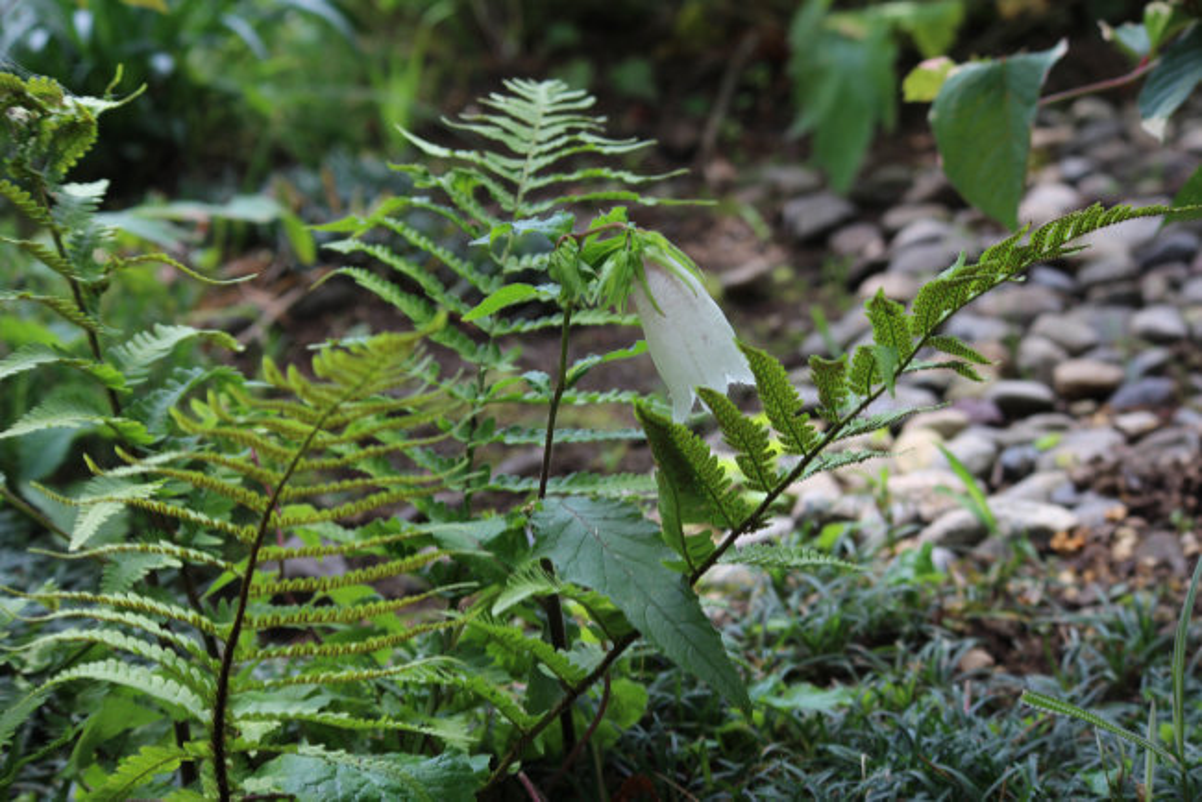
### Set the gripper width for the flower stem located at [542, 494]: how wide is it?
0.3 cm.

### Set the gripper width for the fern stem located at [692, 575]: how wide is it?
0.3 cm.

### Set the gripper width for the drooping white flower located at [686, 335]: how wide is it?
[a] 2.7 cm
[b] 1.6 cm
[c] 4.7 cm
a

### Need the closer of the large glossy leaf located at [635, 581] and the gray stone located at [1005, 518] to the camera.
[a] the large glossy leaf
[b] the gray stone
a

### Can you estimate how long the gray stone located at [1005, 518] is?
[a] 34.0 cm
[b] 8.5 cm
[c] 16.9 cm
[d] 68.1 cm
b

